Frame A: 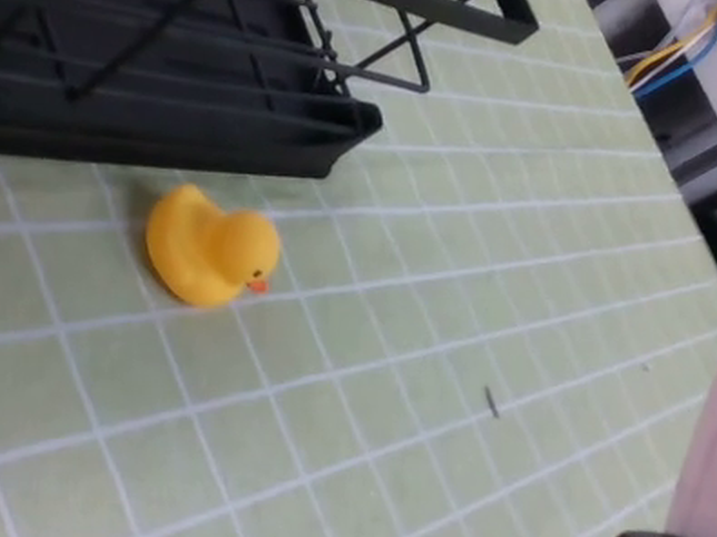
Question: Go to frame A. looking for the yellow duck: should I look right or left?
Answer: left

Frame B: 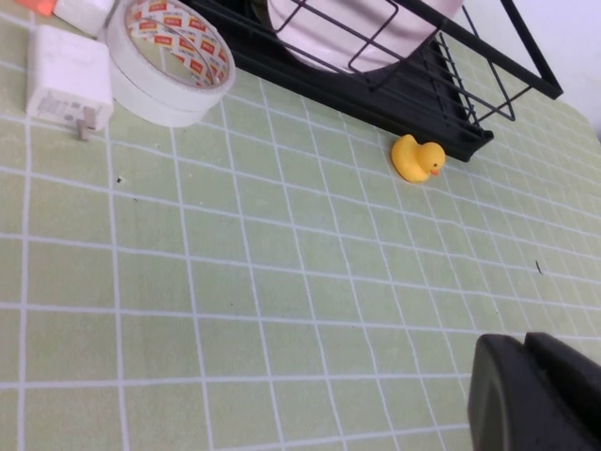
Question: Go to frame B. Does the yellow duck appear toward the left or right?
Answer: right

